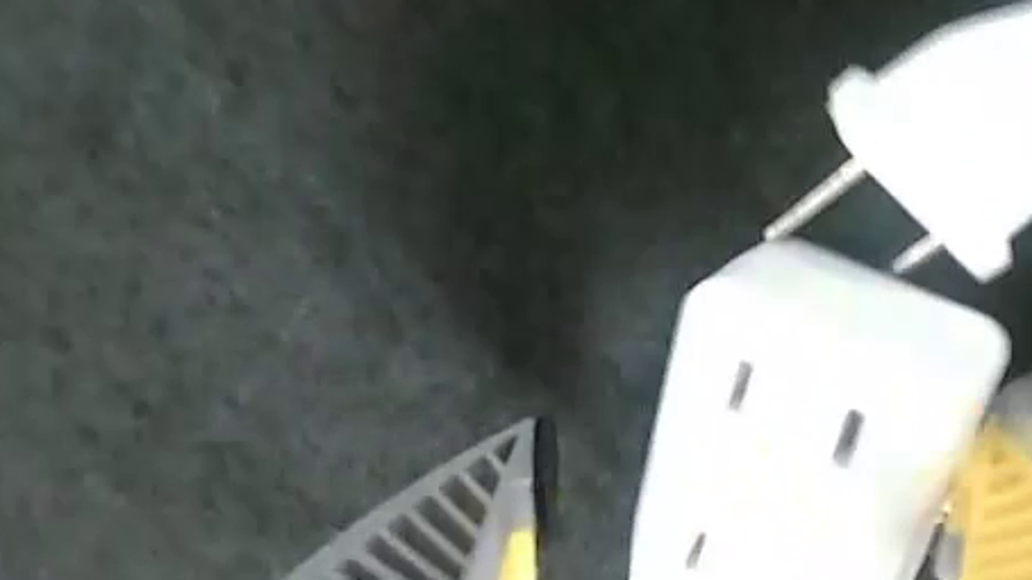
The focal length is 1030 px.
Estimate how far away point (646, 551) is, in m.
0.125
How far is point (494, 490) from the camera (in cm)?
11.2
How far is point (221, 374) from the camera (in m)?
0.129
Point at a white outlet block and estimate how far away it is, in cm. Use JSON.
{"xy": [814, 487], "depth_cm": 11.5}
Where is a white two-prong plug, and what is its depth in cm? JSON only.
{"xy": [985, 146], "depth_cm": 10.3}
